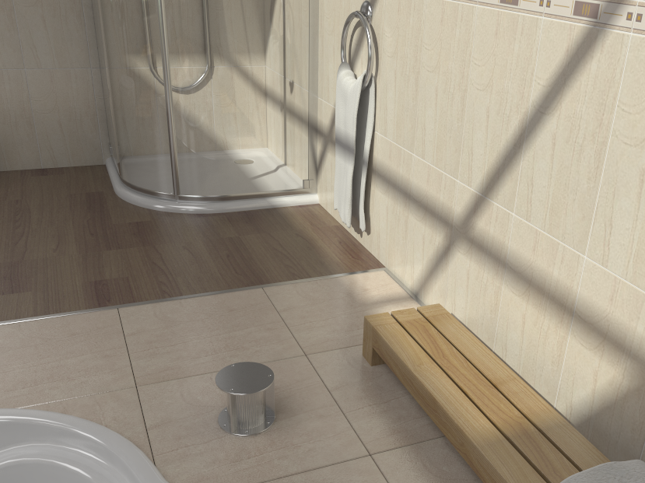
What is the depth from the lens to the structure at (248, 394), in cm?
180.5
